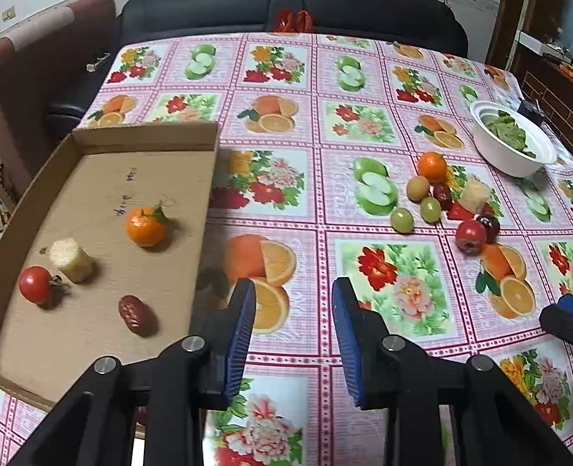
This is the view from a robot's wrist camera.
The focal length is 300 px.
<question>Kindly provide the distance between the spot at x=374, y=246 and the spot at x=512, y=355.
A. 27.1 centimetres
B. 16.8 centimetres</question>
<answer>B</answer>
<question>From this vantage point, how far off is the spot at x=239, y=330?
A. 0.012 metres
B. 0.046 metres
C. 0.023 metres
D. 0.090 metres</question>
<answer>D</answer>
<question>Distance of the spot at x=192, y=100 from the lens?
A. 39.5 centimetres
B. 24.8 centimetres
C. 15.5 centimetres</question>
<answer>A</answer>
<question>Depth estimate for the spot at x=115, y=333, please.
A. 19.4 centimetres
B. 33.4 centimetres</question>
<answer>A</answer>
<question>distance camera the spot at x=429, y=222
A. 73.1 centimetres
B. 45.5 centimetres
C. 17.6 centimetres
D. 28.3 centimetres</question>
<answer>D</answer>
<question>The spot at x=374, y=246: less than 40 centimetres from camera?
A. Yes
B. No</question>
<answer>A</answer>
